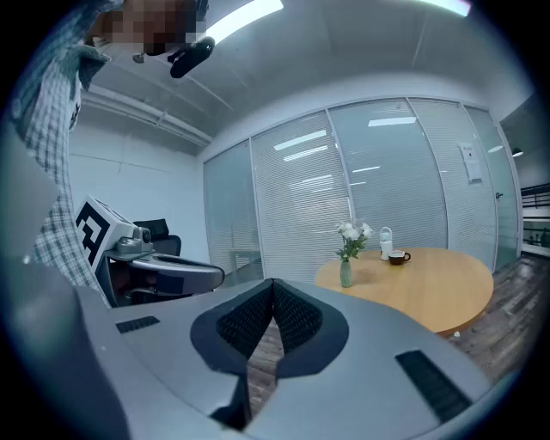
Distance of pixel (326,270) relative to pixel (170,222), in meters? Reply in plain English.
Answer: That's roughly 2.17m.
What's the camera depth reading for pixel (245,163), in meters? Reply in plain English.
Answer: Depth: 1.73m.
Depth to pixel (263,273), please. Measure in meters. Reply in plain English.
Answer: 1.60m from the camera.
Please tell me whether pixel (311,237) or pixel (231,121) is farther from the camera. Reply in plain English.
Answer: Pixel (231,121) is deeper.
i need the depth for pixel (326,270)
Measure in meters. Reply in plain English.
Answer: The camera is 0.79m from pixel (326,270).
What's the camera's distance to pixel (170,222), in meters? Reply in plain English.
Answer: 1.69m or so.
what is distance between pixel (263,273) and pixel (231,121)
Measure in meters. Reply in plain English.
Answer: Roughly 2.45m in a straight line.
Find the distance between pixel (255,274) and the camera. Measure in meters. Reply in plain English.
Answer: Estimated at 1.67m.
